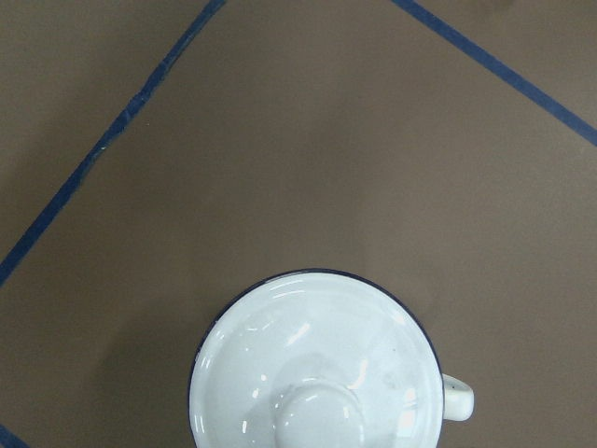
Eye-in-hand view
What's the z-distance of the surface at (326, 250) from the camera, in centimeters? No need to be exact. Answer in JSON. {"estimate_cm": 29}
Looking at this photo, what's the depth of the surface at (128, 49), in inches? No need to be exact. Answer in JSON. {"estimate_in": 12}
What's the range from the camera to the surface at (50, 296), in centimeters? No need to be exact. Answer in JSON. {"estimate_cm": 28}
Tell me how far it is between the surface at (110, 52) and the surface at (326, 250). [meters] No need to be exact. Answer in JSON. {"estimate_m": 0.20}
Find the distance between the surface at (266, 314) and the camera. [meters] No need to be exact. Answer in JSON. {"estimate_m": 0.17}
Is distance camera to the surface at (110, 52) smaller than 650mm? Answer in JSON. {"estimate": true}
